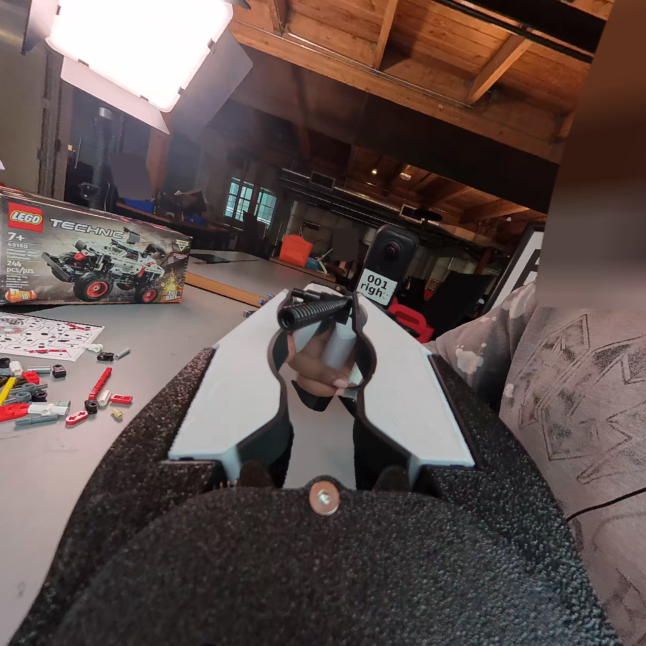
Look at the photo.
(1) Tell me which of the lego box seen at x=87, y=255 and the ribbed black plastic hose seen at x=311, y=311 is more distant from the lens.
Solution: the lego box
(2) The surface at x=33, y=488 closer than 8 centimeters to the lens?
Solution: no
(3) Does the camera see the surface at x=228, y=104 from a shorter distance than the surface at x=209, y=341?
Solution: no
